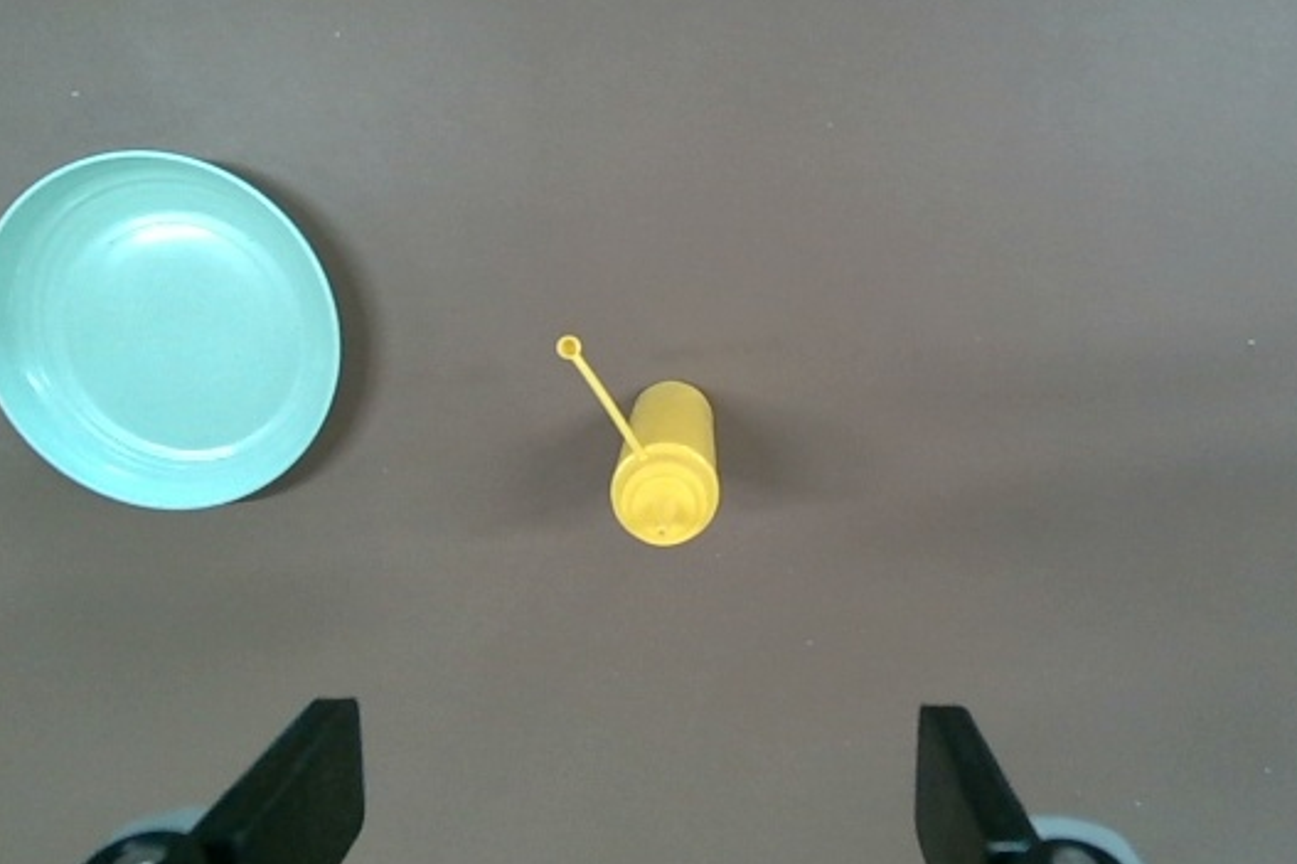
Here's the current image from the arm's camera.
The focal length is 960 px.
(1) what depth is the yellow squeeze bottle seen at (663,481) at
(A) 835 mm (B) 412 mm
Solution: B
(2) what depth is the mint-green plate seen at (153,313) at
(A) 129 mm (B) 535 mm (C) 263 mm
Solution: B
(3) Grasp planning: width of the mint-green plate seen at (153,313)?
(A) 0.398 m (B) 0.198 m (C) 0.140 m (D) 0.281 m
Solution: B
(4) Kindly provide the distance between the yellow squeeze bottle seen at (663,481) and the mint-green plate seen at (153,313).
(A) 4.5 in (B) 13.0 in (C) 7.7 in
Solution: B
